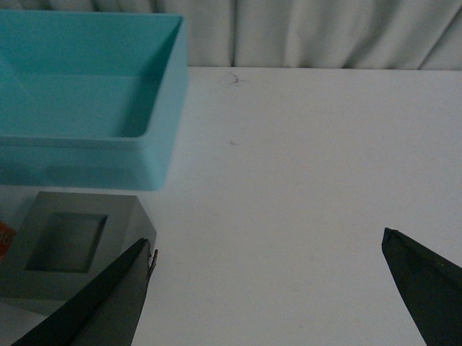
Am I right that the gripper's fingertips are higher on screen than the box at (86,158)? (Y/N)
N.
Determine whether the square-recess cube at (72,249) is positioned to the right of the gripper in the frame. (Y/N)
N.
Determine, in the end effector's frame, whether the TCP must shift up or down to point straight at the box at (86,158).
Down.
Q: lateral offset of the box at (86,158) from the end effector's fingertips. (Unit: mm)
Left by 155 millimeters.
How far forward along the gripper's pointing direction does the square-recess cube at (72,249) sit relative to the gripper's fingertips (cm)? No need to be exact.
Roughly 9 centimeters.
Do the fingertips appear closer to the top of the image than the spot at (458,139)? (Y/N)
N.
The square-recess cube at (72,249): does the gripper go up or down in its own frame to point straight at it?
Down.
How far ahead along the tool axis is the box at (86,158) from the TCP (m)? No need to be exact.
Roughly 0.18 meters.
